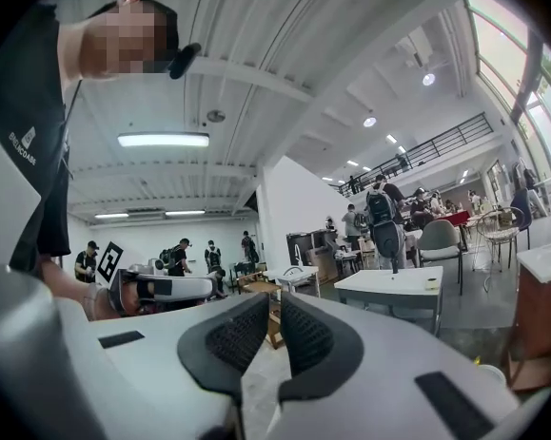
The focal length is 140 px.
Pixel (182, 154) sits 2.15 m from the camera.
Of pixel (384, 277) and pixel (211, 137), the one farther from the camera is pixel (211, 137).
Comparing pixel (364, 281) with pixel (274, 186), the nearer to the camera is pixel (364, 281).
From where the picture was taken, pixel (224, 99) is about 1.39 m away.
The distance between the lens and pixel (305, 291) is 2.47 m.
